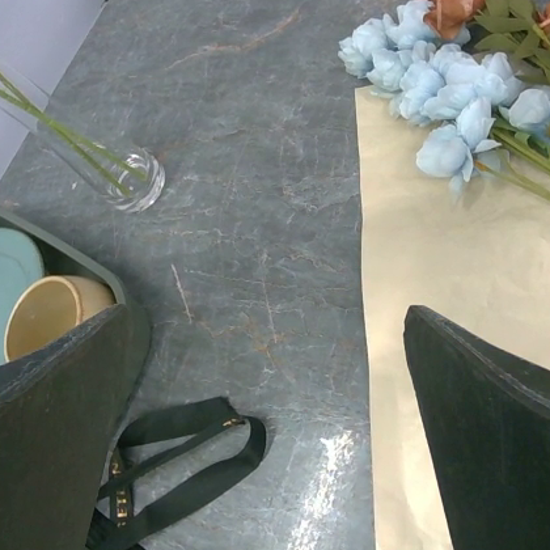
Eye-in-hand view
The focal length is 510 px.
If you guide a person sharing the camera's view toward the vase by clock directions, with 12 straight ahead, is it closer to 9 o'clock or 3 o'clock?
1: 9 o'clock
2: 3 o'clock
1: 9 o'clock
If the light blue bloom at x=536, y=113 had been mistakenly moved to exactly where the vase is, which way would it need to go back in the image, right or left?
1: left
2: right
2: right
Where would the light blue bloom land, top or bottom, once the image is given a quarter-turn counterclockwise?
1: top
2: bottom
1: top
Suppose someone stood far beyond both objects, looking straight back toward the camera. Which would be nearer to them, the vase or the light blue bloom?
1: the light blue bloom
2: the vase
2: the vase
Would the vase need a longer hook than the light blue bloom to pull it in to the camera?
1: yes
2: no
1: yes
